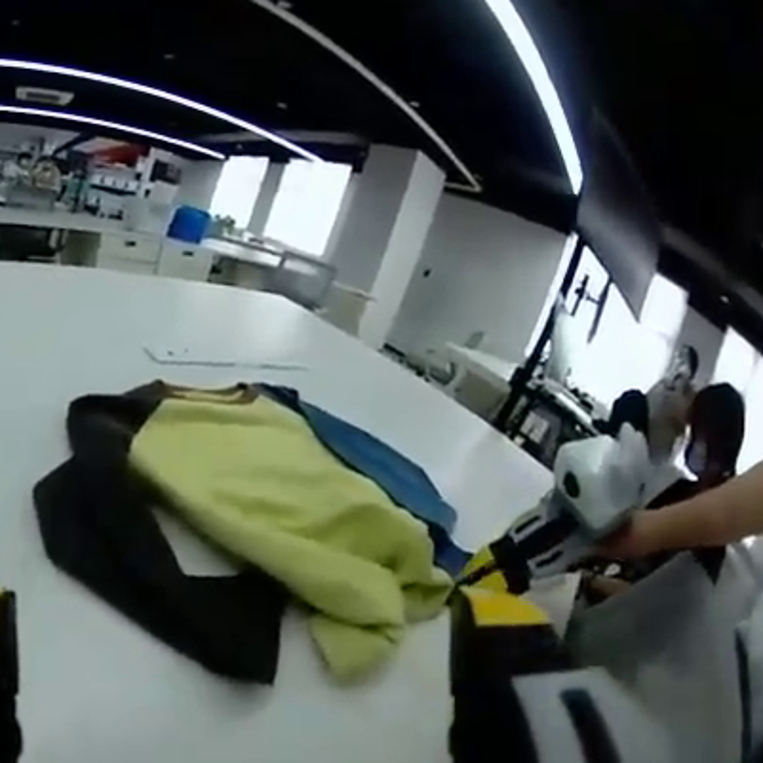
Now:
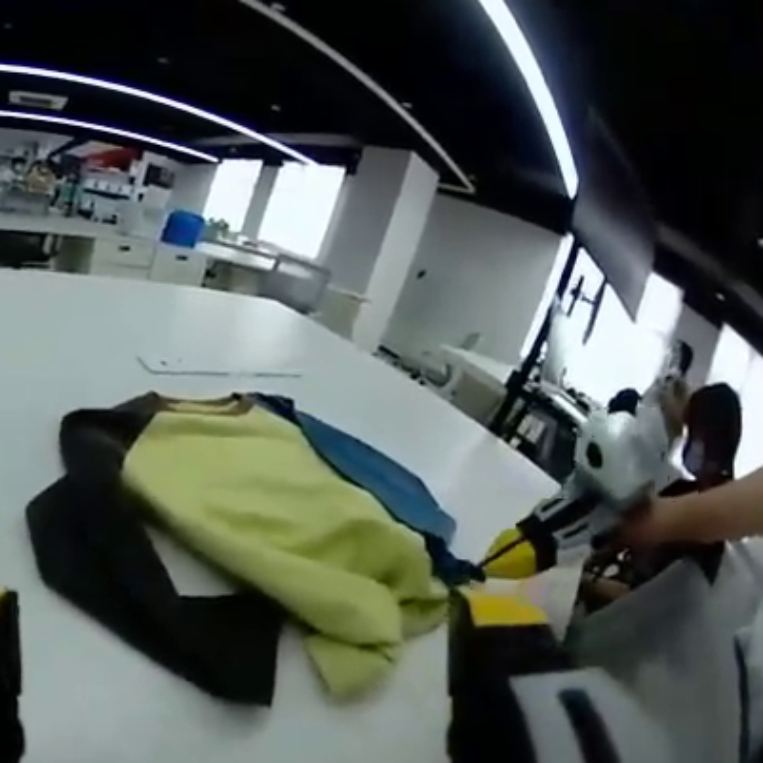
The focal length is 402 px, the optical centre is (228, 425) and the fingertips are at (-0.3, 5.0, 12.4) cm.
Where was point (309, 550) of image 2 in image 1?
[313, 533]
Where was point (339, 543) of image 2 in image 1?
[343, 526]
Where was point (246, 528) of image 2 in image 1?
[252, 512]
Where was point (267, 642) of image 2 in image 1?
[270, 622]
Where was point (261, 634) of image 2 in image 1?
[265, 614]
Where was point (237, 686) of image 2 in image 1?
[240, 665]
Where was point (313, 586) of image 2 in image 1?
[316, 569]
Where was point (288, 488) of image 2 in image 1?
[293, 476]
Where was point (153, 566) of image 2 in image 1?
[159, 547]
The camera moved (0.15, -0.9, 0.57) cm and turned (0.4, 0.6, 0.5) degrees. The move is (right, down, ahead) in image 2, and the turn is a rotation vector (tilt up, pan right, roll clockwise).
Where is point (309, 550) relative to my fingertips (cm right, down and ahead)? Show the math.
In image 1: (313, 533)
Lens distortion: too large to triangulate
Depth by eye ≈ 29.0 cm
Right of the camera ≈ 6.1 cm
Down from the camera ≈ 9.5 cm
Offset = (right, down, depth) - fingertips = (6.1, 9.5, 29.0) - (-0.3, 5.0, 12.4) = (6.4, 4.5, 16.6) cm
Between the fingers? no
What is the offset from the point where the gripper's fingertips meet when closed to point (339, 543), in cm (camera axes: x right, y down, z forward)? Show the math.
In image 1: (343, 526)
Lens distortion: too large to triangulate
Depth by eye ≈ 28.8 cm
Right of the camera ≈ 8.5 cm
Down from the camera ≈ 8.9 cm
Offset = (right, down, depth) - fingertips = (8.5, 8.9, 28.8) - (-0.3, 5.0, 12.4) = (8.8, 3.9, 16.4) cm
Between the fingers? no
